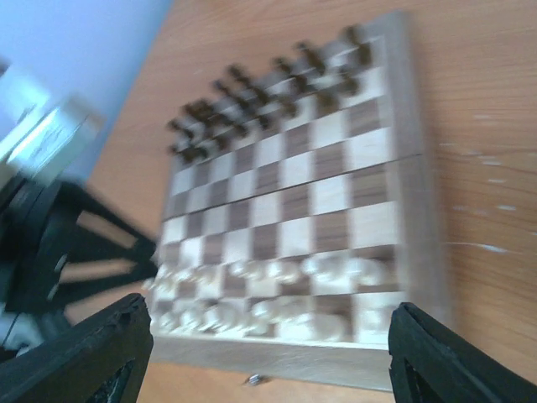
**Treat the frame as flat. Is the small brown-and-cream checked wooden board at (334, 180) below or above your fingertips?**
above

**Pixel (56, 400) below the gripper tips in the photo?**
yes

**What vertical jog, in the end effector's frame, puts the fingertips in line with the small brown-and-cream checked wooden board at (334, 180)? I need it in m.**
down: 0.031 m

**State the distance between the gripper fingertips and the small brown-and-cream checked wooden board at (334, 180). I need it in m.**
0.170 m

